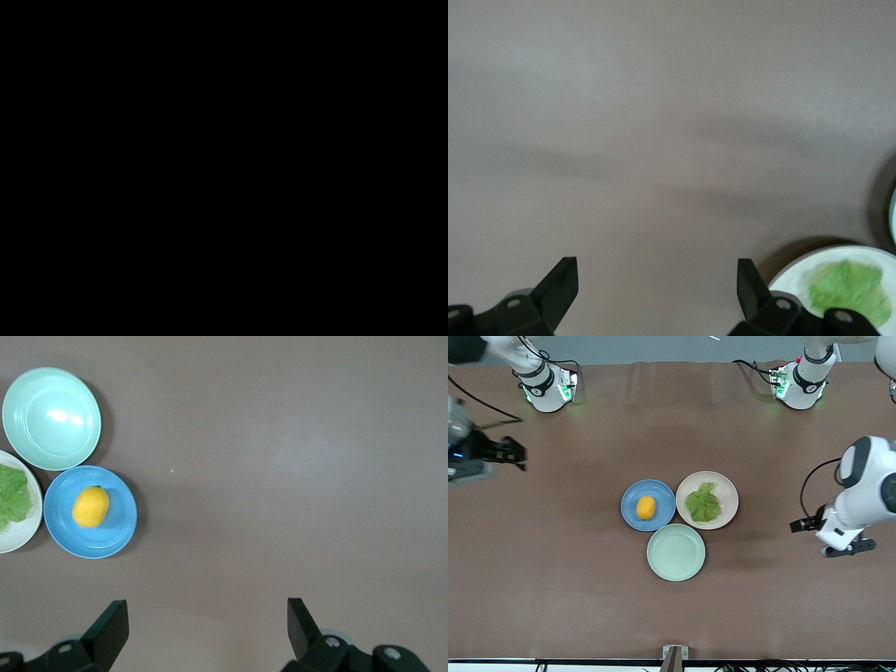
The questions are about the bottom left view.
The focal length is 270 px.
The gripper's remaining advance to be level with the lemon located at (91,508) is 36.6cm.
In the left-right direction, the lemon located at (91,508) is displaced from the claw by 24.7cm left.
